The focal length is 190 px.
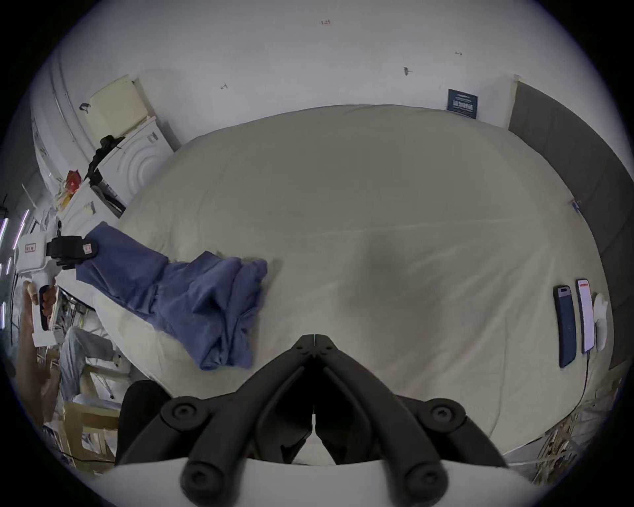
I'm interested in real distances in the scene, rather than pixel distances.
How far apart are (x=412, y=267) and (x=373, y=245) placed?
6.4 cm

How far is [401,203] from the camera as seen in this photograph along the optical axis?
0.297 m

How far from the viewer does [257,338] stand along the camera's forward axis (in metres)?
0.223

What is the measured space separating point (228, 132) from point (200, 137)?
14.80 inches

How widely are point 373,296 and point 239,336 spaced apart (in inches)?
7.12

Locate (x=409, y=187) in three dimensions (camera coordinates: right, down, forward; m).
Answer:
(0.176, -0.127, 0.315)

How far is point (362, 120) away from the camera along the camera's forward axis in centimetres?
54.3

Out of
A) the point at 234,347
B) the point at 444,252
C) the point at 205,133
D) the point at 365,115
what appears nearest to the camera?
the point at 234,347

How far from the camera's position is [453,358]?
0.161 m

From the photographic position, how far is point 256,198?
1.232ft

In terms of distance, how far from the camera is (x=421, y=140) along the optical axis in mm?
414

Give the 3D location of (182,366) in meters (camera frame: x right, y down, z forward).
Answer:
(-0.212, 0.176, 0.210)

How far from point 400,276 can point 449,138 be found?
20.16 inches

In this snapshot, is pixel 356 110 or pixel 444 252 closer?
pixel 444 252

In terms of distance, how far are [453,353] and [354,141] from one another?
513mm

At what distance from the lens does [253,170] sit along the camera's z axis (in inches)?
17.81

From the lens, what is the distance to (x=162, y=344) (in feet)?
0.765

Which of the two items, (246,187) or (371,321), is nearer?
(371,321)

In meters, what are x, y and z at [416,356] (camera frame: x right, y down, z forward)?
(0.114, 0.118, 0.176)

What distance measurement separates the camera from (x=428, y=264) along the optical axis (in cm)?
23.2

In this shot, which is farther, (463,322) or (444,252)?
(444,252)

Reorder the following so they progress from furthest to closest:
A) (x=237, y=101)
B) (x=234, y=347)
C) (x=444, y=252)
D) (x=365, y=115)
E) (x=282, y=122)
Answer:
(x=237, y=101)
(x=282, y=122)
(x=365, y=115)
(x=444, y=252)
(x=234, y=347)

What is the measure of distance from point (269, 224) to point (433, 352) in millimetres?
315
